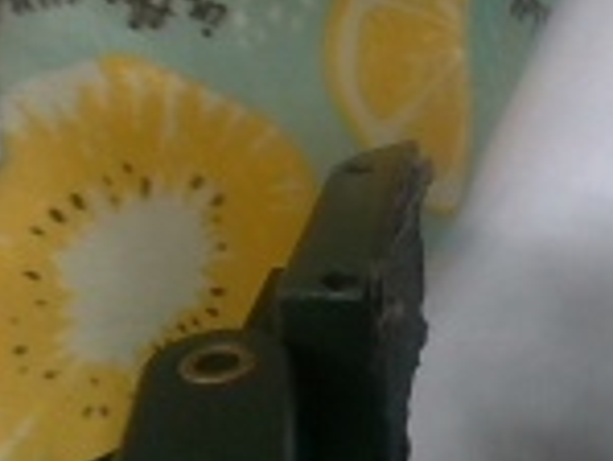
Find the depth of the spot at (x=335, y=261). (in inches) 3.0 in
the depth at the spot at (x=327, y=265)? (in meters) 0.076 m
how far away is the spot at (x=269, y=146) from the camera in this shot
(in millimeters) 109 mm
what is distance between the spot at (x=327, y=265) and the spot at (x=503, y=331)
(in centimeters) 5.7 cm
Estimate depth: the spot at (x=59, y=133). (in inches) 3.9 in
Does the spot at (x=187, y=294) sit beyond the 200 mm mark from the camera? no
